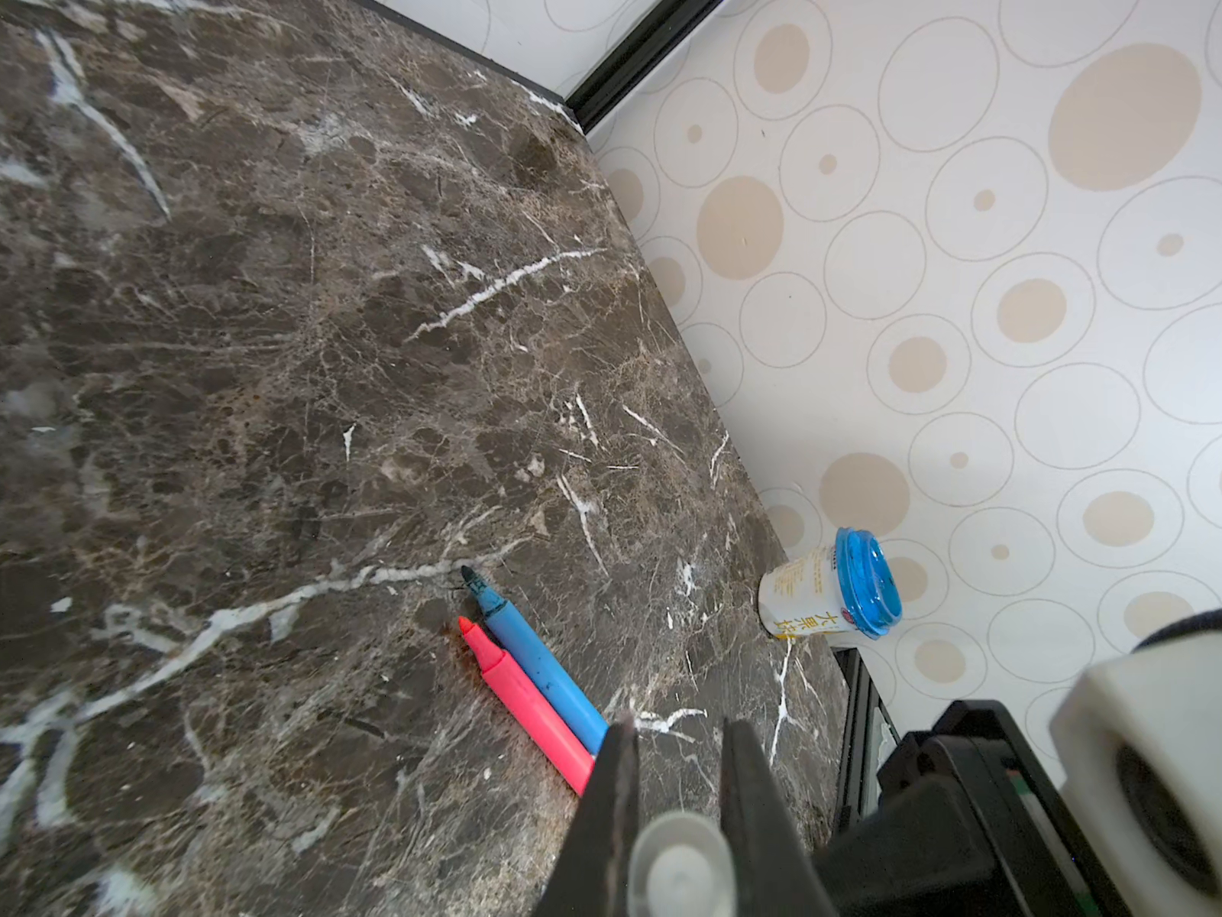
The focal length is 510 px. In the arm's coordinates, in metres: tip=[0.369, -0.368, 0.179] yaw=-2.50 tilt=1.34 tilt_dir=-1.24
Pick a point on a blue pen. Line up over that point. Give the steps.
Blue pen: pixel (511, 628)
Where the gripper would land: (290, 832)
Error right in the image: about 0.059 m
Error up in the image: about 0.084 m
Image right, in the arm's axes = (cos(yaw), sin(yaw)) = (cos(-2.50), sin(-2.50)) = (-0.801, -0.598)
Image up, in the arm's axes = (-sin(yaw), cos(yaw)) = (0.598, -0.801)
Move = error right * image right + error up * image up = 0.059 * (-0.801, -0.598) + 0.084 * (0.598, -0.801) = (0.003, -0.103) m
New position = tip + move = (0.369, -0.368) + (0.003, -0.103) = (0.372, -0.471) m
Distance to move = sqrt(0.003^2 + (-0.103)^2) = 0.103 m
Lined up to begin with (within 0.02 m)? 0.103 >= 0.02, so no
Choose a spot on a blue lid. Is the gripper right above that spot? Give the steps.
Blue lid: pixel (868, 584)
Where the gripper would land: (290, 832)
Error right in the image: about 0.337 m
Error up in the image: about 0.190 m
Image right, in the arm's axes = (cos(yaw), sin(yaw)) = (cos(-2.50), sin(-2.50)) = (-0.801, -0.598)
Image up, in the arm's axes = (-sin(yaw), cos(yaw)) = (0.598, -0.801)
Move = error right * image right + error up * image up = 0.337 * (-0.801, -0.598) + 0.190 * (0.598, -0.801) = (-0.156, -0.354) m
New position = tip + move = (0.369, -0.368) + (-0.156, -0.354) = (0.213, -0.722) m
Distance to move = sqrt((-0.156)^2 + (-0.354)^2) = 0.387 m
Lined up (within 0.02 m)? 0.387 >= 0.02, so no
